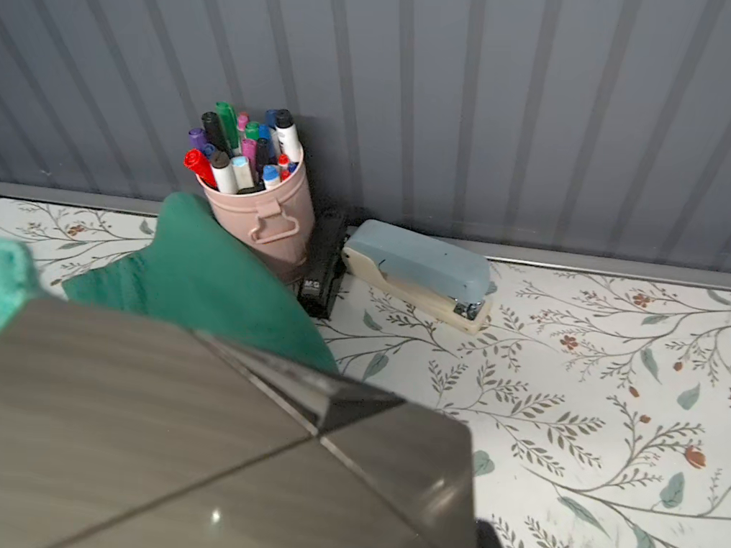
> Estimate the blue stapler's real width, not how big it looks in the image.
6.7 cm.
> Figure out the length of the blue stapler.
14.7 cm.
> the depth at the pink pen cup?
40.9 cm.
